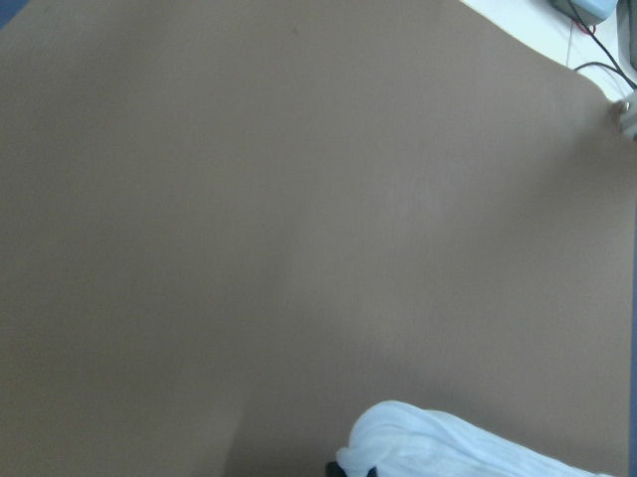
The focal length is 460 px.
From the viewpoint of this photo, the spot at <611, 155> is 34.1 cm away.
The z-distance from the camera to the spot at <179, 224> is 21.3 cm.
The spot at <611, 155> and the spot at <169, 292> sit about 32.5 cm from each other.
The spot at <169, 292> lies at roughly 20.2 cm from the camera.
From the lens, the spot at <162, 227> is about 21.0 cm away.
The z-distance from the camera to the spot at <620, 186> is 33.3 cm.
